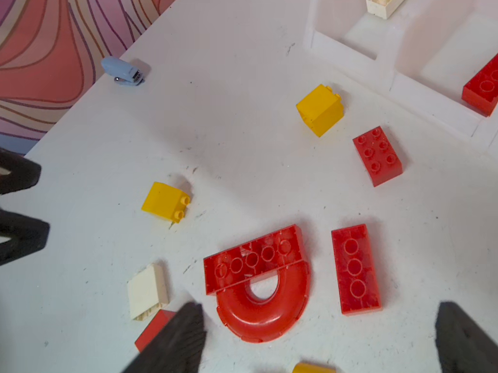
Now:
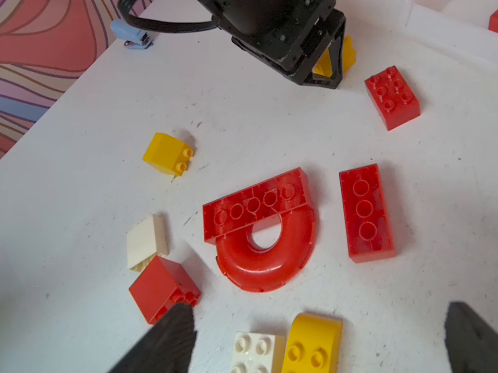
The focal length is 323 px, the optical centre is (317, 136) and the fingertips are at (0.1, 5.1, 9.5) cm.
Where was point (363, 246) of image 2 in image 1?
[353, 302]
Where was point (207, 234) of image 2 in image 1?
[208, 287]
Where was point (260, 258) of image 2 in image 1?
[259, 309]
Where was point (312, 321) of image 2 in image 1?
[309, 372]
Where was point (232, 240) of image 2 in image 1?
[232, 292]
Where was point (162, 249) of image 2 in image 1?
[163, 299]
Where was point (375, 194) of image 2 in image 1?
[363, 253]
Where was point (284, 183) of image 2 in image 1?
[281, 238]
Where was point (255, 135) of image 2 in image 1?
[250, 184]
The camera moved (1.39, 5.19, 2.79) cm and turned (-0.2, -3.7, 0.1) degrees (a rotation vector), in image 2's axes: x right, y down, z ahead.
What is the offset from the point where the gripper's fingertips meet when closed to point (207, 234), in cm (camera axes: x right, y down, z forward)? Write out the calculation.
Match in image 1: (208, 287)
Lens distortion: small, but non-square pixels can throw off triangulation
Depth by eye ≈ 28.2 cm
Right of the camera ≈ -9.5 cm
Down from the camera ≈ 7.9 cm
From the fingertips = (right, down, depth) - fingertips = (-9.5, 7.9, 28.2) - (0.1, 5.1, 9.5) = (-9.6, 2.8, 18.7) cm
Would closing now pinch that exact spot? no
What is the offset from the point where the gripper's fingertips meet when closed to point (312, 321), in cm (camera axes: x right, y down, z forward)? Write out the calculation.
Match in image 1: (309, 372)
Lens distortion: small, but non-square pixels can throw off triangulation
Depth by eye ≈ 22.8 cm
Right of the camera ≈ -0.3 cm
Down from the camera ≈ 12.2 cm
From the fingertips = (right, down, depth) - fingertips = (-0.3, 12.2, 22.8) - (0.1, 5.1, 9.5) = (-0.4, 7.1, 13.3) cm
Would closing now pinch that exact spot? no
